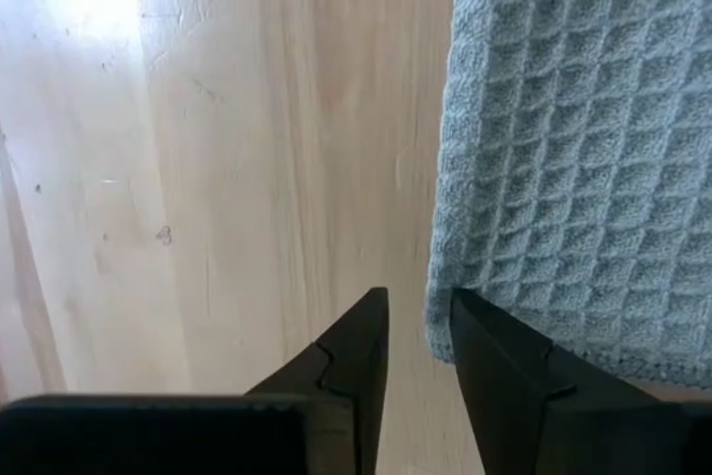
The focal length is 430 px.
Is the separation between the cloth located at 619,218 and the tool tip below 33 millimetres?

Nope.

